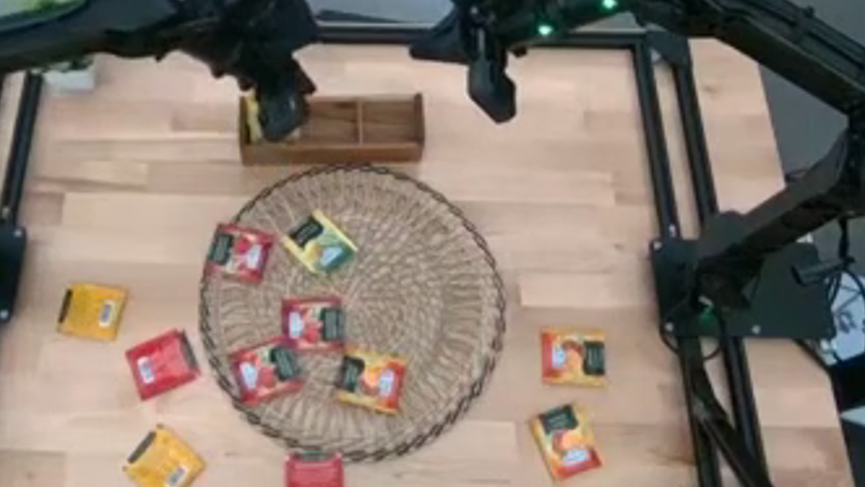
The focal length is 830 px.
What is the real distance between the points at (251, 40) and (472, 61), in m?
0.243
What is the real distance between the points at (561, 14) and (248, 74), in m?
0.328
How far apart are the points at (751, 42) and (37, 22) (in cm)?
58.1
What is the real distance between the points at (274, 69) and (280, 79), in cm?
1.2
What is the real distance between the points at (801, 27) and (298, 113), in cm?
44.4
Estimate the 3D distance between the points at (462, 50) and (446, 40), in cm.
3.4
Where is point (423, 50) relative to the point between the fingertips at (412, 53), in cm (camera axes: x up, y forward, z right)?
0.0, -2.0, 0.8
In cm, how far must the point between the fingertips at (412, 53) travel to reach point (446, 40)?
4.9
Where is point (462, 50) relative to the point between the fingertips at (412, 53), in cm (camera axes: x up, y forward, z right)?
-0.8, -7.1, 3.6
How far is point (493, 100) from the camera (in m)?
0.690
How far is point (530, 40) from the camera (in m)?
0.720
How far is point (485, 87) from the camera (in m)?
0.684
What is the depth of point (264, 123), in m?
0.855
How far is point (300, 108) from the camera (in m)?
0.838
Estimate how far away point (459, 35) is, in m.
0.730
